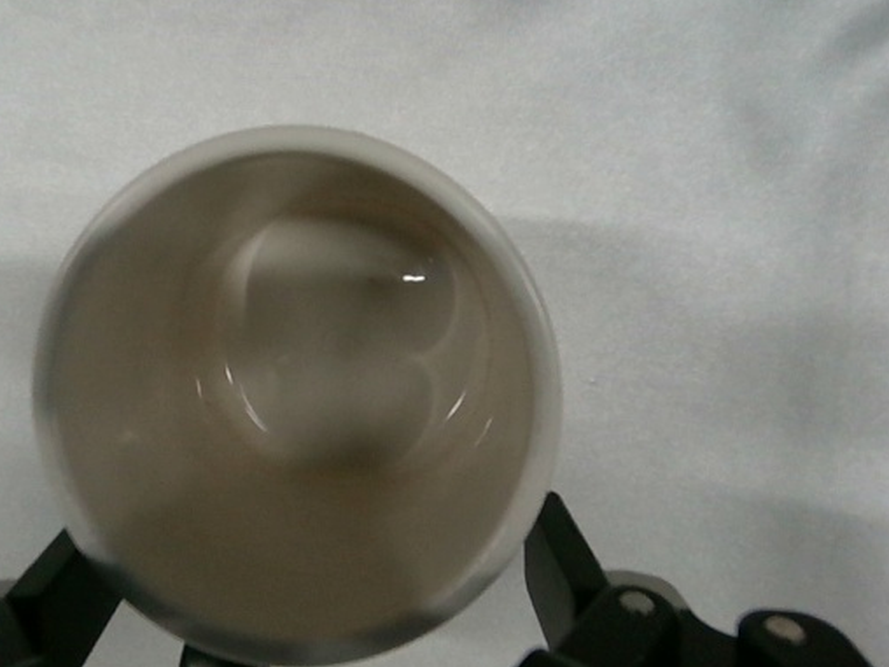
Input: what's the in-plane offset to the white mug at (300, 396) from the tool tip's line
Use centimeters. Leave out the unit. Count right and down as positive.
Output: (-0.9, -1.7)
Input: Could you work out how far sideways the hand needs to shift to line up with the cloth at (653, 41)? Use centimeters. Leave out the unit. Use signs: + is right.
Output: 9.2
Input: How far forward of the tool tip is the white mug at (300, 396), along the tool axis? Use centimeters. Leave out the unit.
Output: 3.0
